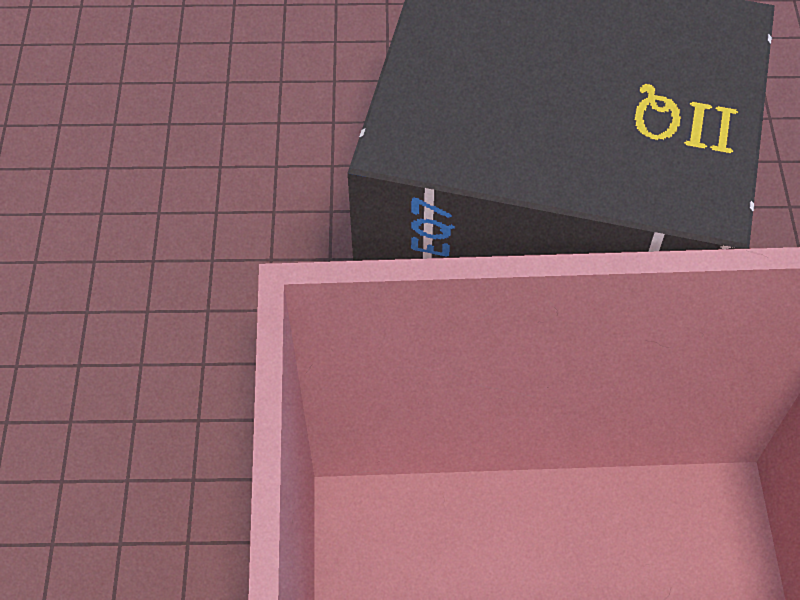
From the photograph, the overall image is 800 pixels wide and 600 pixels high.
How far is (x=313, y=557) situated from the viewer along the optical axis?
0.887ft

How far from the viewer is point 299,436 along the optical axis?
238 millimetres

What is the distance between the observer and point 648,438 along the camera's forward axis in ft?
0.894

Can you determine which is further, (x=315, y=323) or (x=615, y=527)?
(x=615, y=527)

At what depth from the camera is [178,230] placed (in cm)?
32.6

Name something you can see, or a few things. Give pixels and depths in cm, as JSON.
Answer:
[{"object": "box", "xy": [562, 129], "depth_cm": 23.9}]

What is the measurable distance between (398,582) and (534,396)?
5.6 cm

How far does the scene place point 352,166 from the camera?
234 mm

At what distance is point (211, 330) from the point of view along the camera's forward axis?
30.9 cm

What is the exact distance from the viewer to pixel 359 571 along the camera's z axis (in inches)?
10.71

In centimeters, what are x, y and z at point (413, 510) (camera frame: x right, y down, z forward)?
(0.3, 5.0, 28.0)

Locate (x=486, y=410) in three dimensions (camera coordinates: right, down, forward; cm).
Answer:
(1.9, 2.4, 25.7)

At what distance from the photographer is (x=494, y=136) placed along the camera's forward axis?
0.238 metres

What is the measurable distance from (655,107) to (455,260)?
60mm

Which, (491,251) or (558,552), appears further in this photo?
(558,552)

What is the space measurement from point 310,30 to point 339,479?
0.150 m

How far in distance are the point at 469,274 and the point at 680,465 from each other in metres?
0.102

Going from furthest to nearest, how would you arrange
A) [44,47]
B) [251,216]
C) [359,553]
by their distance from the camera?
[44,47], [251,216], [359,553]
